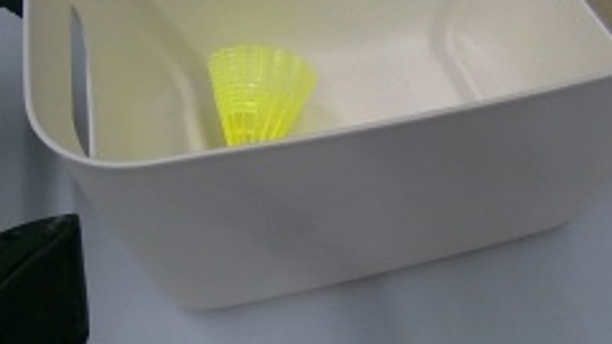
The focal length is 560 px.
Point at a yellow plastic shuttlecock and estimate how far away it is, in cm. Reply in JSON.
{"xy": [261, 77], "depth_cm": 30.5}
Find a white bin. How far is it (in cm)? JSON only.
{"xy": [508, 19], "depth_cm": 34.9}
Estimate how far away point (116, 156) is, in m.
0.263
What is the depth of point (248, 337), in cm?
28.3
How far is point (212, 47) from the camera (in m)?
0.357
